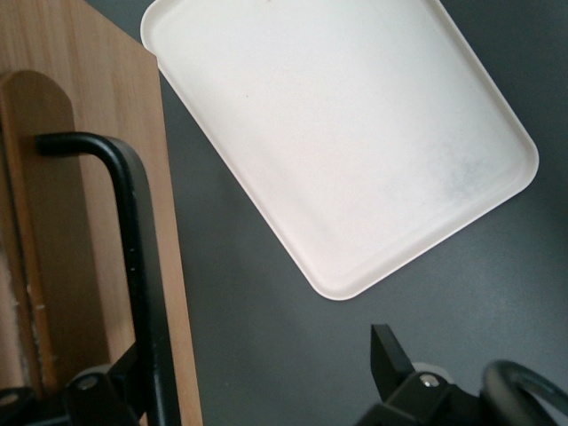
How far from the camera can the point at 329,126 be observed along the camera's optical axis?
36.4cm

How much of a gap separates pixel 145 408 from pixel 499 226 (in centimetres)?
36.9

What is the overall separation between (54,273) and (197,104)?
0.291 metres

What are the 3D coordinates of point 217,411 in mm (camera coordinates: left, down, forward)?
(88, 246, 421)

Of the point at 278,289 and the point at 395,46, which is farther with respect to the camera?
the point at 278,289

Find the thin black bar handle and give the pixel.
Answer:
[134,248]

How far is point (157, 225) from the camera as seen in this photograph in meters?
0.206

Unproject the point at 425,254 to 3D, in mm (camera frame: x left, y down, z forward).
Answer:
(-149, 45, 371)

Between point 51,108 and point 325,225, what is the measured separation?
284 millimetres

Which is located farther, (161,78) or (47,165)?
(161,78)

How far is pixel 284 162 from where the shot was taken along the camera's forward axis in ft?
1.223

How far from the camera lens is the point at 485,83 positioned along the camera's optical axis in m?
0.341

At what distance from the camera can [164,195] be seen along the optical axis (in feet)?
0.738

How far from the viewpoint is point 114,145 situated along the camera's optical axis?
0.387 ft

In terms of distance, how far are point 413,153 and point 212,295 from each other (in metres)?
0.276

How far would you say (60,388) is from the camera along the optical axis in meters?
0.114

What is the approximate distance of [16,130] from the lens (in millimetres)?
113

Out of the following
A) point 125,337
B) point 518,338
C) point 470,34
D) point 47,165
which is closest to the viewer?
point 47,165
